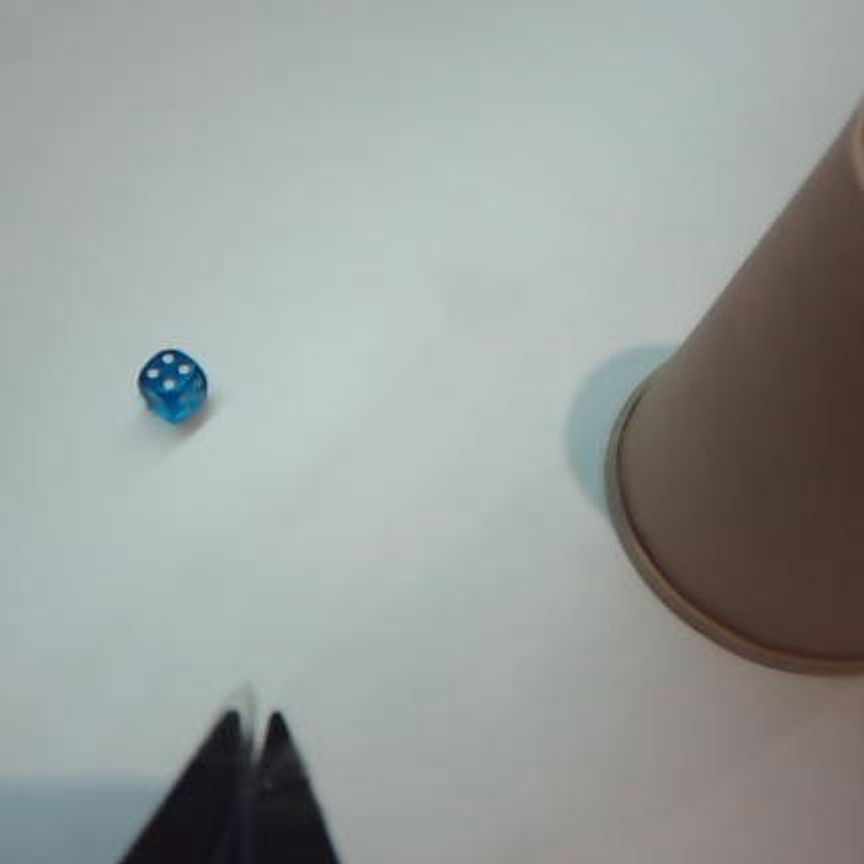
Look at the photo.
### Could you tell me the width of the blue die near <171, 381>?
0.015 m

